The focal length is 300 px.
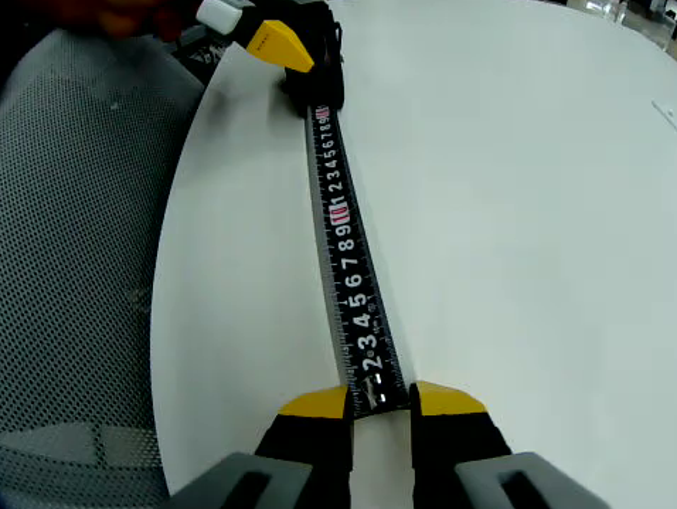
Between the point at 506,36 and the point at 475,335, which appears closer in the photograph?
the point at 475,335

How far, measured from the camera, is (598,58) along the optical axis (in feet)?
0.826

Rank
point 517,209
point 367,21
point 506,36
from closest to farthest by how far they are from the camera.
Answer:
1. point 517,209
2. point 506,36
3. point 367,21

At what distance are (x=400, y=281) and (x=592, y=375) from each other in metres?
0.121

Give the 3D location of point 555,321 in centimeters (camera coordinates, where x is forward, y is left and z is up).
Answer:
(12.5, -11.3, -3.7)

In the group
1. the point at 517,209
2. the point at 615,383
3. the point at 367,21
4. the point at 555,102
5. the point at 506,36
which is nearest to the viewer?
the point at 615,383

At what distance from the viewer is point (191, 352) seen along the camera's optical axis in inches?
6.09

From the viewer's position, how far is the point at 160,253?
194mm

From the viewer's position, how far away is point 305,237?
17.6 cm

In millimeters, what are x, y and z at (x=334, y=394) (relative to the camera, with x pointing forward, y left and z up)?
(98, 3, -50)

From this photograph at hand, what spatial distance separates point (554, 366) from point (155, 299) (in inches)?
9.56

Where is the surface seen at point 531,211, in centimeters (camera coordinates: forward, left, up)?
(15.7, -11.9, 2.6)

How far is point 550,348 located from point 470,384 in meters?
0.047

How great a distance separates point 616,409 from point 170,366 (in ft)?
0.844

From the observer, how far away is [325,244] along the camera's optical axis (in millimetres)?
163

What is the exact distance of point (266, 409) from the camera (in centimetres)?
13.4

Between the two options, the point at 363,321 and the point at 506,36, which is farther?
the point at 506,36

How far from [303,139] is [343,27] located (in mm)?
259

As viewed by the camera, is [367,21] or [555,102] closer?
[555,102]

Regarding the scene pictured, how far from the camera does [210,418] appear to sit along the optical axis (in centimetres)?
13.5

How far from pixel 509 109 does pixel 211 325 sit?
276 mm

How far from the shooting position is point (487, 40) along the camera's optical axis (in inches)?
10.88

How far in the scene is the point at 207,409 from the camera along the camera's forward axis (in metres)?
0.138
